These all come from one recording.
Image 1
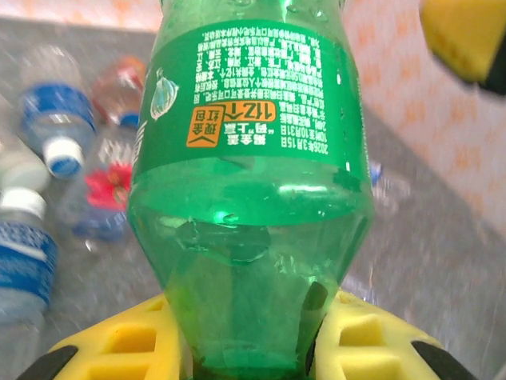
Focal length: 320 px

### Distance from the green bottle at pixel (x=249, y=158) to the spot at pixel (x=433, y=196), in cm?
Approx. 57.6 centimetres

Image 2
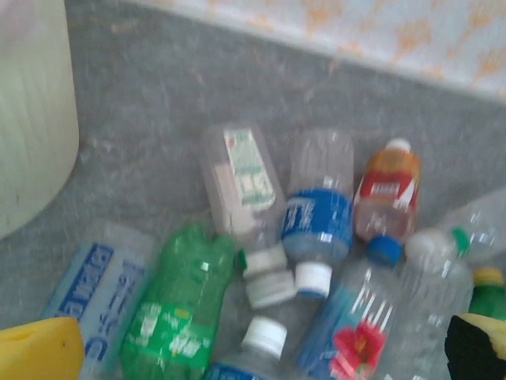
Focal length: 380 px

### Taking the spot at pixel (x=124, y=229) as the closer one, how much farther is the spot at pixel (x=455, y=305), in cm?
Approx. 4.2 centimetres

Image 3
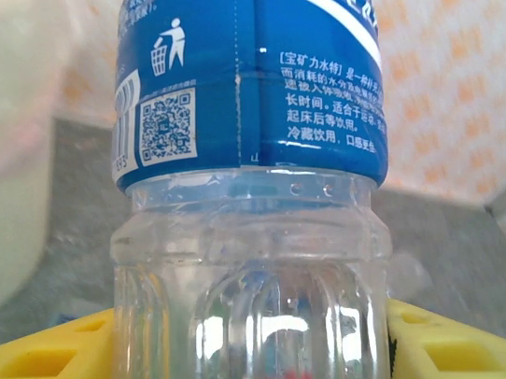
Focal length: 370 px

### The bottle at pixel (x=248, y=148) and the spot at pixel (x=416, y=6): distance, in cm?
Approx. 58.4 centimetres

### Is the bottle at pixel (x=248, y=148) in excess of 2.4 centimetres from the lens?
Yes

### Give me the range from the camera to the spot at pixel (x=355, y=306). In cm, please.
Approx. 6.5 centimetres

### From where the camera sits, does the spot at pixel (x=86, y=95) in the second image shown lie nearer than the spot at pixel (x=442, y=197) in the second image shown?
Yes

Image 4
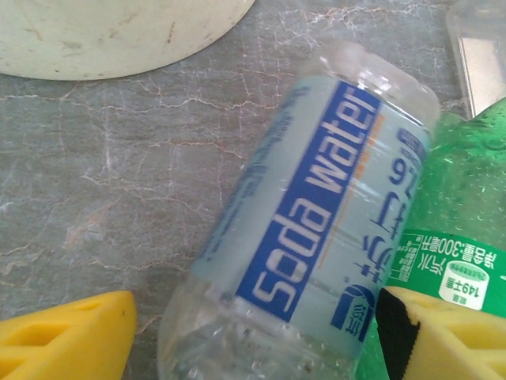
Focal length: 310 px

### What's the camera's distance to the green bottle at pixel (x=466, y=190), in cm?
Approx. 10.8 centimetres

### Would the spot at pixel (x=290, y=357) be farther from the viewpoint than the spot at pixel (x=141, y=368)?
No

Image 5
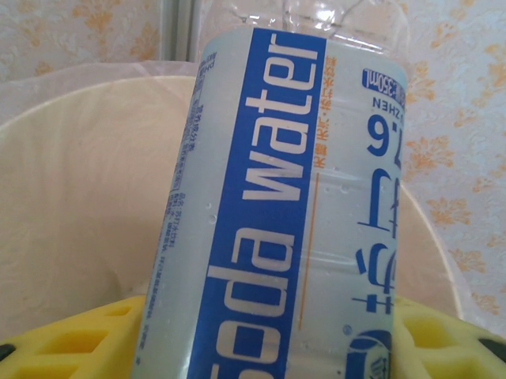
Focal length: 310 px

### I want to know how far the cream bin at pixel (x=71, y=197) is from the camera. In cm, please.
Approx. 23.0 centimetres

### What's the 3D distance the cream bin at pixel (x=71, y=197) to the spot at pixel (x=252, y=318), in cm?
Approx. 22.0 centimetres

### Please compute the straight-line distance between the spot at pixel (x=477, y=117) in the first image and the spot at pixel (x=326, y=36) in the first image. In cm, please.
Approx. 65.8 centimetres

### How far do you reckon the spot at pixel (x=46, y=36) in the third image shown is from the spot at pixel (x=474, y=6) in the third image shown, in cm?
Approx. 57.8 centimetres

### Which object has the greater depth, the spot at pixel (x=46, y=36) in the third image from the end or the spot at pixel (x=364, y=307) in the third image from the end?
The spot at pixel (x=46, y=36) in the third image from the end

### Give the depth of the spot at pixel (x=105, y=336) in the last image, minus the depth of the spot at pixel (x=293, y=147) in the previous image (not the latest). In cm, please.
-3.0 centimetres

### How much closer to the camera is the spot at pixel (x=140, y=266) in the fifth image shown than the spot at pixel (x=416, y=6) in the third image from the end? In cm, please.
14.7 centimetres

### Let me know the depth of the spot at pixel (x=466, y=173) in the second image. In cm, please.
Approx. 48.3 centimetres

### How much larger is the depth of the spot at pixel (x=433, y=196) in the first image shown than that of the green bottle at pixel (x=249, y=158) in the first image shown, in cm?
Approx. 48.4 centimetres

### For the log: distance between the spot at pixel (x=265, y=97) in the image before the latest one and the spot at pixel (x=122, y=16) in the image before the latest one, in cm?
Approx. 7.4 centimetres

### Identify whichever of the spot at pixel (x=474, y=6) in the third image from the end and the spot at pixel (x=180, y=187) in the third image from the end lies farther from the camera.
The spot at pixel (x=474, y=6) in the third image from the end

